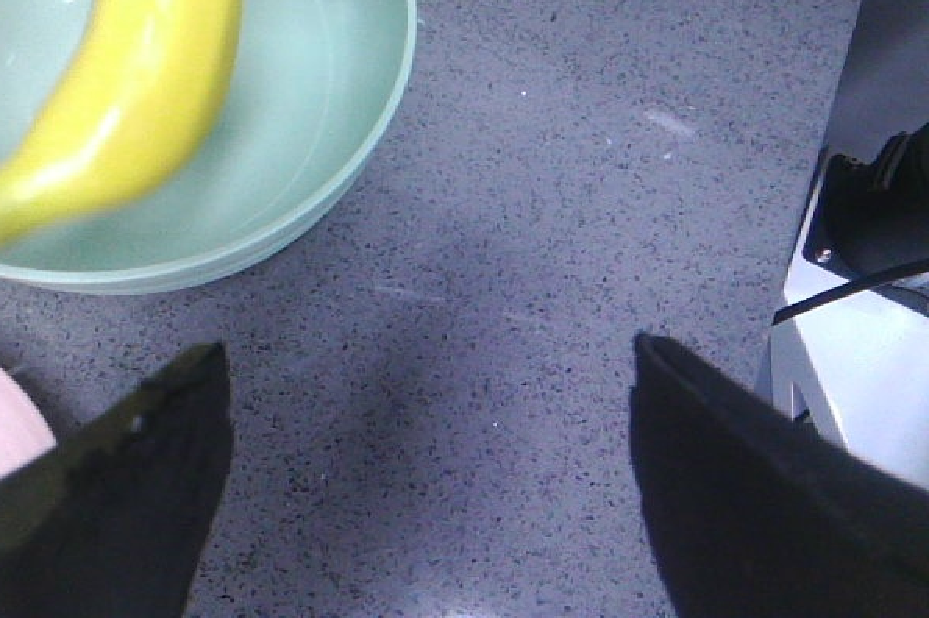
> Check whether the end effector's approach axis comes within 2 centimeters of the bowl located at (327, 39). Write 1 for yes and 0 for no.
0
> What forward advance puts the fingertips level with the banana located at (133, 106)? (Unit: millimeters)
95 millimeters
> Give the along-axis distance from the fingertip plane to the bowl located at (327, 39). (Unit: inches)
9.2 inches
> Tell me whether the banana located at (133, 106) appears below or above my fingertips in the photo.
above
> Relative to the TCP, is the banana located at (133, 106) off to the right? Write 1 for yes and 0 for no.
0
